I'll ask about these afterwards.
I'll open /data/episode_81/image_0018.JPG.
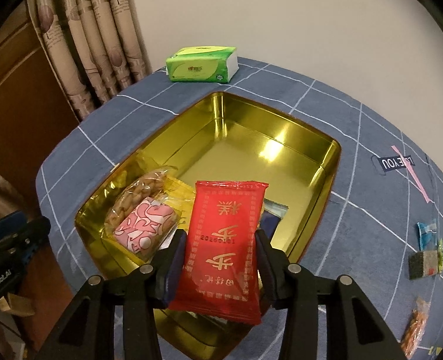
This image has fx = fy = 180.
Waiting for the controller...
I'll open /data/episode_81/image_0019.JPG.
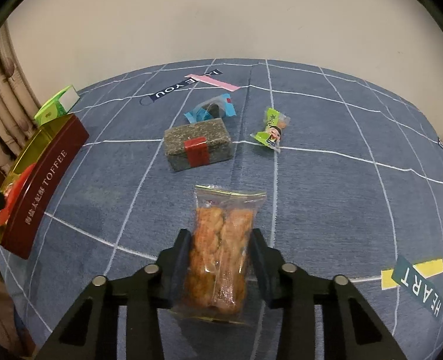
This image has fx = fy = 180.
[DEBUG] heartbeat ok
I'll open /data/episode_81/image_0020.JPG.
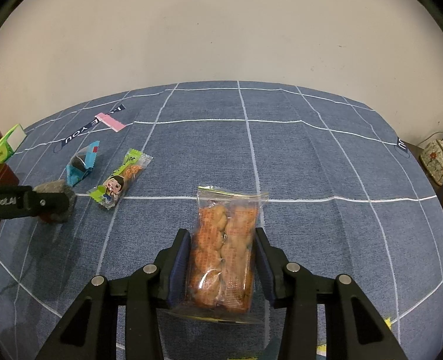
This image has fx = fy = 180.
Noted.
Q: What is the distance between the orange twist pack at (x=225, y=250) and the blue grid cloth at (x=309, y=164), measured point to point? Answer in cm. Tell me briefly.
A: They're about 13.0 cm apart.
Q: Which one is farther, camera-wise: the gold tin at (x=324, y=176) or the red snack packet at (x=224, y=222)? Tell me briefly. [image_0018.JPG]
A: That would be the gold tin.
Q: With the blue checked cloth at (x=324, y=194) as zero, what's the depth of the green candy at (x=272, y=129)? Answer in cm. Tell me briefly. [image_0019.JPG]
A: Looks like 2.6 cm.
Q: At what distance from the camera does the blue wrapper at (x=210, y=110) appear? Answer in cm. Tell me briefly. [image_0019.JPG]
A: Approximately 18.7 cm.
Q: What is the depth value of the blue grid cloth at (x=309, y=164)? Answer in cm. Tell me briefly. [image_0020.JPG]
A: About 17.4 cm.
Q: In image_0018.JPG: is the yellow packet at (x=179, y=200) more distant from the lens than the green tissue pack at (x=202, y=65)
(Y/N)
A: N
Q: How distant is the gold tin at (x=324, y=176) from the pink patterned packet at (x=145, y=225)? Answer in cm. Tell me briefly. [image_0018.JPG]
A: Somewhere around 19.7 cm.
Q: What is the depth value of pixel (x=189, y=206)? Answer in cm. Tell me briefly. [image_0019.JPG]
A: Depth: 14.5 cm.
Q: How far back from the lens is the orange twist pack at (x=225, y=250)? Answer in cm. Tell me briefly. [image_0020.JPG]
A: Around 10.0 cm.
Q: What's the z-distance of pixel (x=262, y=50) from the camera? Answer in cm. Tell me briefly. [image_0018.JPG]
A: Roughly 37.6 cm.
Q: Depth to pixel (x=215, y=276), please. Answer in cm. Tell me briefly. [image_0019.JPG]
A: Approximately 9.1 cm.
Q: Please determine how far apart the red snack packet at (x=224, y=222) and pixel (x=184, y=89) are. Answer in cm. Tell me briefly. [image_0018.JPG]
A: It's about 30.2 cm.
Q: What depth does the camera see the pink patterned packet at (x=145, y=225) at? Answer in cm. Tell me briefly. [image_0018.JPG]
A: Somewhere near 12.3 cm.
